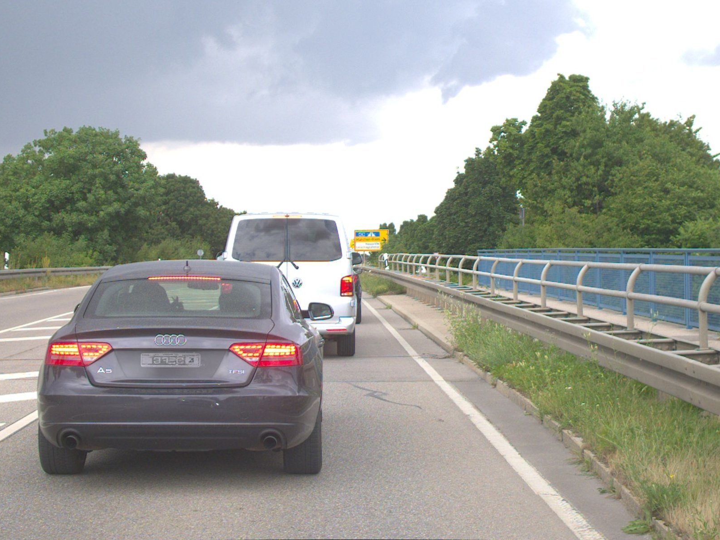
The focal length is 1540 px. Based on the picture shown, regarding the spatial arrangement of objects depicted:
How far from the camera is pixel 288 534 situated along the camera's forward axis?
8095mm

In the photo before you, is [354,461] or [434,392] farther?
[434,392]

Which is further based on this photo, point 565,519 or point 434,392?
point 434,392

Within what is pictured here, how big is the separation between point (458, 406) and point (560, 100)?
1649 inches

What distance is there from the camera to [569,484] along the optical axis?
9.74 m

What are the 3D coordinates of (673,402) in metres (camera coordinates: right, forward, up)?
(2.48, 12.23, -1.05)

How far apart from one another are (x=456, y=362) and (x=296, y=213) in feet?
9.48

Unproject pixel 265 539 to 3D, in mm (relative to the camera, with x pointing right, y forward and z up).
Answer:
(-488, 7949, -1381)

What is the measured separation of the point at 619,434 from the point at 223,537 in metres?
3.31

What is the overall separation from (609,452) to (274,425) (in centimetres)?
245

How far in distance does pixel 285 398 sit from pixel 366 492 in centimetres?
85

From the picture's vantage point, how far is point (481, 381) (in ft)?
56.6

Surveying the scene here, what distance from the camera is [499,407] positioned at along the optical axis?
47.8ft

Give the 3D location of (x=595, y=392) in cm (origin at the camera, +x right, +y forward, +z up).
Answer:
(185, 1215, -95)

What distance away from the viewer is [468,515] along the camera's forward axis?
870 centimetres

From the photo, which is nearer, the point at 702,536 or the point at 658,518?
the point at 702,536

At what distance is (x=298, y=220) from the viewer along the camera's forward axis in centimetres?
2039

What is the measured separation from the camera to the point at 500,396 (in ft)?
51.0

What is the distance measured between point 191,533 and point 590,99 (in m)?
47.6

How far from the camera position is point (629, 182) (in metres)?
50.2

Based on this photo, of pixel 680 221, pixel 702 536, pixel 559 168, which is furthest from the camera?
pixel 559 168

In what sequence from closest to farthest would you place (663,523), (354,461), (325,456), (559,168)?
(663,523)
(325,456)
(354,461)
(559,168)

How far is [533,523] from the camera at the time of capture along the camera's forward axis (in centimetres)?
850
